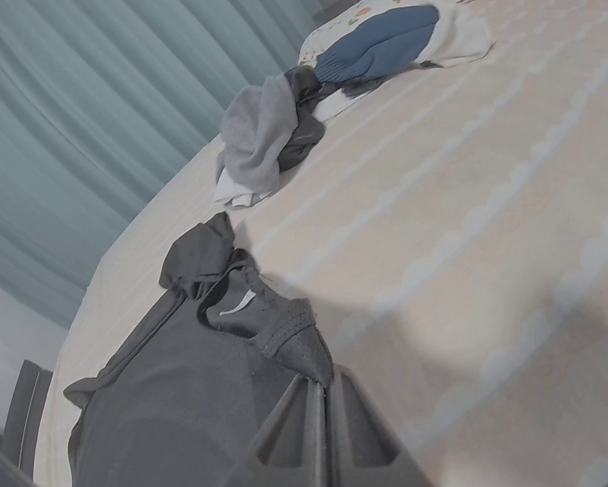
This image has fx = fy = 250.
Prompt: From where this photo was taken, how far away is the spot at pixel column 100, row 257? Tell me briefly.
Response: The range from the camera to the spot at pixel column 100, row 257 is 60.9 inches.

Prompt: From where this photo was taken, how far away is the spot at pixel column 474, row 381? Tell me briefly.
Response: The range from the camera to the spot at pixel column 474, row 381 is 4.0 inches.

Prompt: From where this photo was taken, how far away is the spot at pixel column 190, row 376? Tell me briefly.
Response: The range from the camera to the spot at pixel column 190, row 376 is 8.4 inches.

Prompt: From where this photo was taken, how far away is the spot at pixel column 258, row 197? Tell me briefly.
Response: The range from the camera to the spot at pixel column 258, row 197 is 14.1 inches.

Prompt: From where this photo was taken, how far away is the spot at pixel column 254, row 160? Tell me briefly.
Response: The range from the camera to the spot at pixel column 254, row 160 is 12.7 inches.

